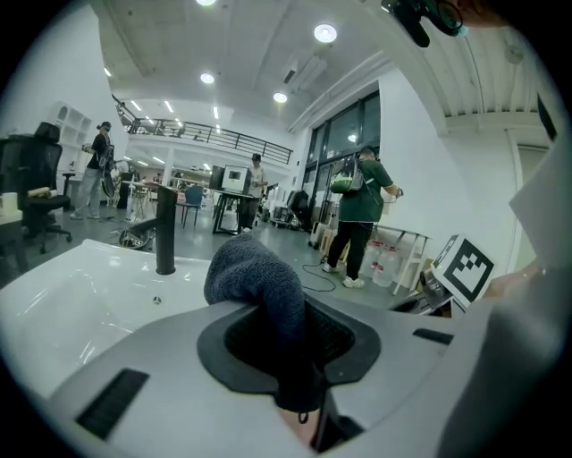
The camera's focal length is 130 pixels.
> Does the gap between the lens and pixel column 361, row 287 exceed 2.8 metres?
No.
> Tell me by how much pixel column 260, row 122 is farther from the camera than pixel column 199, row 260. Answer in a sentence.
Taking pixel column 199, row 260 as the reference, pixel column 260, row 122 is farther away by 4.55 metres.
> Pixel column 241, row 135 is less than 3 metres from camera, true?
No.
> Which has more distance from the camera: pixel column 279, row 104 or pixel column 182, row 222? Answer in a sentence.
From the camera's viewpoint, the farther of pixel column 182, row 222 and pixel column 279, row 104 is pixel column 279, row 104.
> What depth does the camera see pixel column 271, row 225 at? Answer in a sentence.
Looking through the camera, pixel column 271, row 225 is about 4.35 metres away.
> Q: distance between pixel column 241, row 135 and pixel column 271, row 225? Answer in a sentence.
The straight-line distance between pixel column 241, row 135 and pixel column 271, row 225 is 3.87 metres.
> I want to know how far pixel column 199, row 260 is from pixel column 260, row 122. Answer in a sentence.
The distance separating pixel column 199, row 260 and pixel column 260, row 122 is roughly 6.49 metres.
